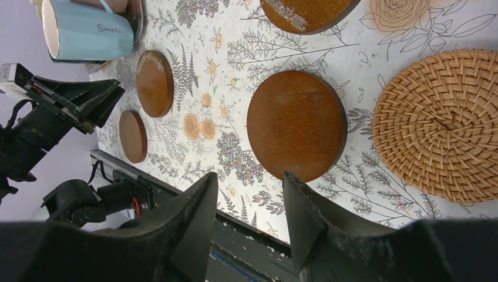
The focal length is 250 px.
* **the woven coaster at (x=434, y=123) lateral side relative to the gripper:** right
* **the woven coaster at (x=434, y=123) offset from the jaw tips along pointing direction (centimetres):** 3.7
